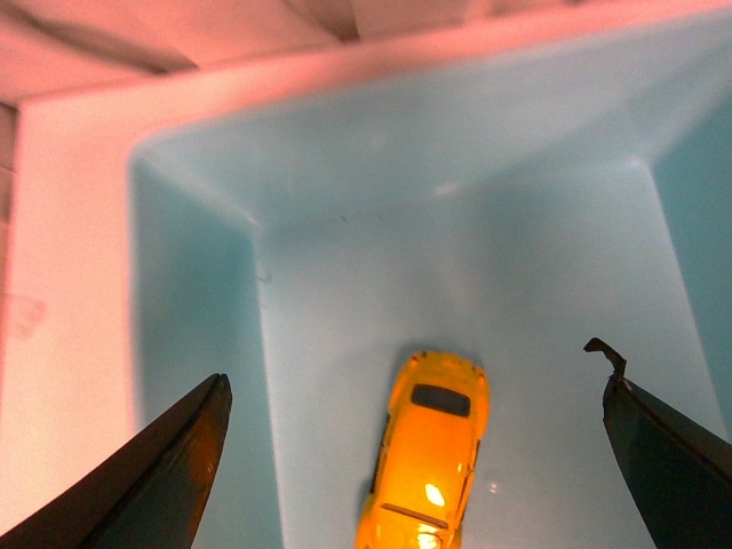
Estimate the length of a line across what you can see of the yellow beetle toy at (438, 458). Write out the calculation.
Real size ≈ 4.2 cm
Opposite edges: (381, 446), (475, 466)
Apparent size = √((475 − 381)² + (466 − 446)²) = 96 px
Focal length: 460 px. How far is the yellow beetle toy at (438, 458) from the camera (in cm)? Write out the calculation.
Distance from the camera = focal length × real size / apparent size = 460 × 4.2 / 96 = 20.1 cm
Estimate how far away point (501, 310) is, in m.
0.23
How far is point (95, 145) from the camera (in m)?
0.29
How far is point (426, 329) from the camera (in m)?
0.24
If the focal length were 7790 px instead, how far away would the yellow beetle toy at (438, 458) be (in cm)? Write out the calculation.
Distance from the camera = focal length × real size / apparent size = 7790 × 4.2 / 96 = 340.8 cm
